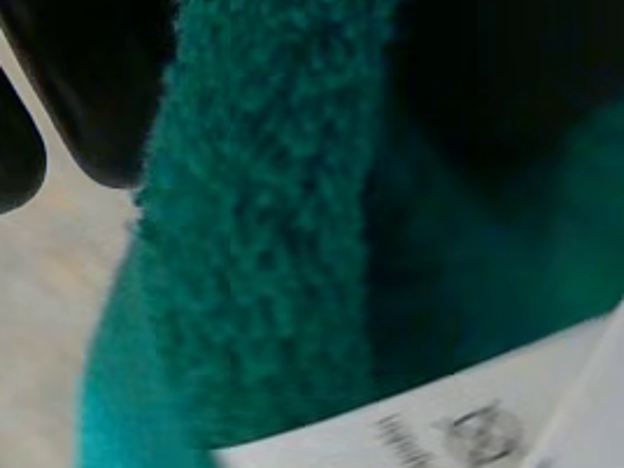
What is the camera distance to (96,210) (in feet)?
2.15

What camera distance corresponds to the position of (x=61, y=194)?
2.118 ft

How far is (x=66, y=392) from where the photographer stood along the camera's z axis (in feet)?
2.23

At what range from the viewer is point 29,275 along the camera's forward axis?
2.138 feet

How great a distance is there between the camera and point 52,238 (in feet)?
2.13

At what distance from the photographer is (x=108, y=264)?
26.29 inches
